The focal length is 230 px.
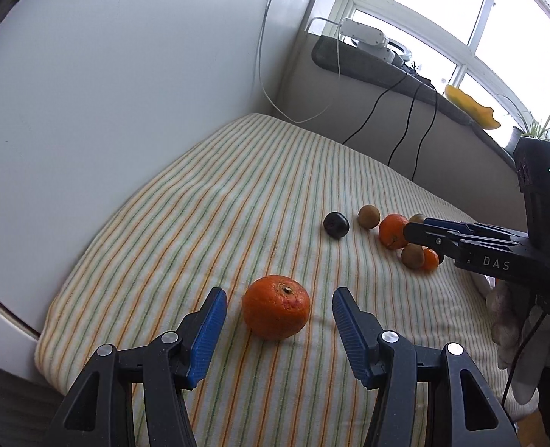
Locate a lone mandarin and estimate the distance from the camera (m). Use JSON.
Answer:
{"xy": [276, 307], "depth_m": 0.114}

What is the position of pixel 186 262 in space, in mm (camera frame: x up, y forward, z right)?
(-27, 152, -62)

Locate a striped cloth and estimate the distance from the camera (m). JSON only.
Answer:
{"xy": [247, 192], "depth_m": 0.226}

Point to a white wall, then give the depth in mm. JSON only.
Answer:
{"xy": [133, 75], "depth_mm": 120}

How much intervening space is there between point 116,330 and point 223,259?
9.1 centimetres

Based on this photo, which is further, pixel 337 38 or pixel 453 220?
pixel 337 38

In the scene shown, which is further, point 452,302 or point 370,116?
point 370,116

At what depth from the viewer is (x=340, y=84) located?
0.451 metres

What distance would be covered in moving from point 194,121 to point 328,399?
289 millimetres

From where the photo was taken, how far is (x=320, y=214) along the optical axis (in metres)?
0.231

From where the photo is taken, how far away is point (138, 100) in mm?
140

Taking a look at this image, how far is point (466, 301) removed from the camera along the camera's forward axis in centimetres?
19.5

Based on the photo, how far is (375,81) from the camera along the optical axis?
42.1 centimetres

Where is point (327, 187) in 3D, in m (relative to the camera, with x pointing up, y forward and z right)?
(0.043, 0.271, 0.062)

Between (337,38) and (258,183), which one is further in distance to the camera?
(337,38)

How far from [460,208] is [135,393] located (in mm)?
789

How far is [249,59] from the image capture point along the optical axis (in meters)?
0.284

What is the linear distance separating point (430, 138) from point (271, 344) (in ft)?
1.902

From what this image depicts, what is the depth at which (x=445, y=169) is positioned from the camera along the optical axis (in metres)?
0.488

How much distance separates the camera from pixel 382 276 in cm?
18.9
